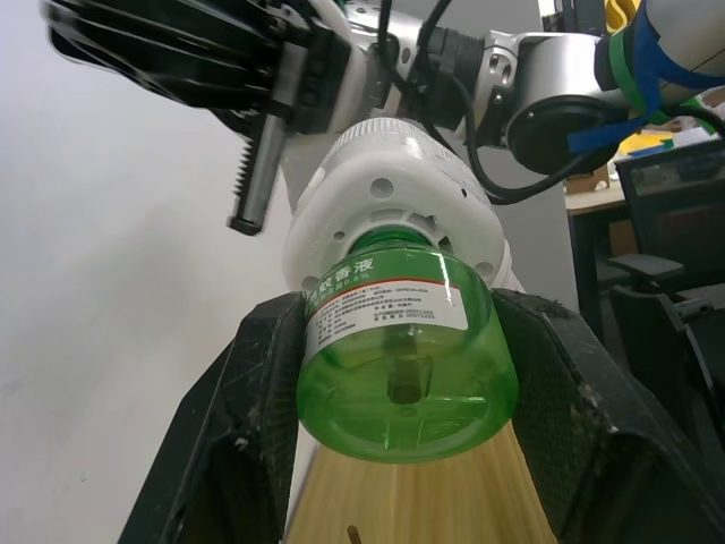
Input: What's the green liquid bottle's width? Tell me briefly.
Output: Probably around 0.035m.
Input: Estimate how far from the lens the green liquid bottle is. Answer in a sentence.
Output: The camera is 0.074m from the green liquid bottle.
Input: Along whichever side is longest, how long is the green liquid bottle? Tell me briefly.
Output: About 0.050m.
